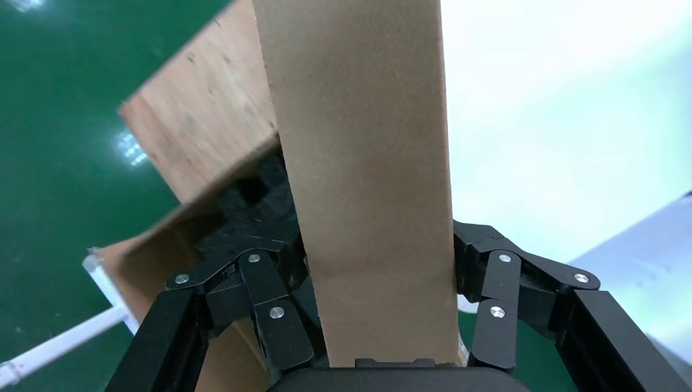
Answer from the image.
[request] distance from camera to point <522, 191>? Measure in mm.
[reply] 531 millimeters.
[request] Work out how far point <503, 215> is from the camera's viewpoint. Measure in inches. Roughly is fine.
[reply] 21 inches.
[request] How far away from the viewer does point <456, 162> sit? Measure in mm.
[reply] 522 millimeters.
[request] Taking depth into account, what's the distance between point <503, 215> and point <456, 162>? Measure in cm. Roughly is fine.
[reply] 11 centimeters.
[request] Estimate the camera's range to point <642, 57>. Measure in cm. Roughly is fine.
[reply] 46 centimeters.
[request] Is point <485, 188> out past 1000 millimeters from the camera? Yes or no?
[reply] No.
